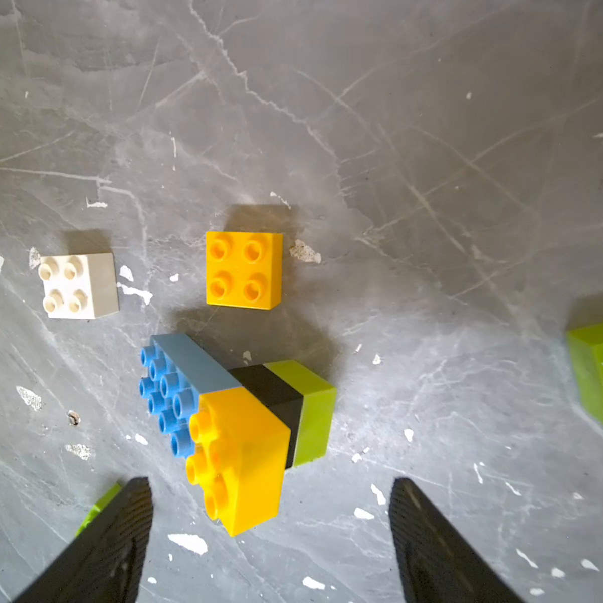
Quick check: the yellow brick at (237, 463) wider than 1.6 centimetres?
Yep.
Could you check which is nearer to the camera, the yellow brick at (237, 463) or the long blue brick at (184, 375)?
The yellow brick.
